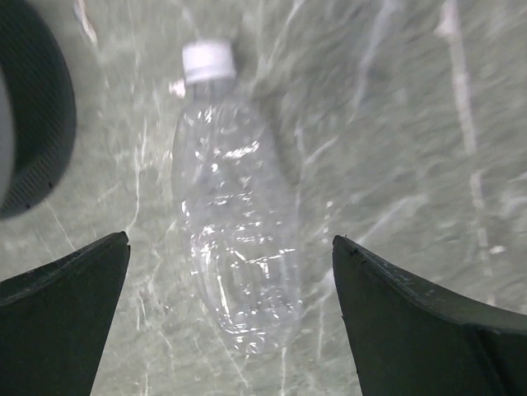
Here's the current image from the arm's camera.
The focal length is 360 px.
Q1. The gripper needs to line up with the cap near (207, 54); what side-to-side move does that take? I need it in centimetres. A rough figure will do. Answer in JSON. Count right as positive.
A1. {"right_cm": -2}

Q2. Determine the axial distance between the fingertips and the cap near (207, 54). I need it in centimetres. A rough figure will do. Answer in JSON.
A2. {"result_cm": 15}

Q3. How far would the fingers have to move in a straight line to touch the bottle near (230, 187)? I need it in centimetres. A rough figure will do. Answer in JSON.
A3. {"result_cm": 12}

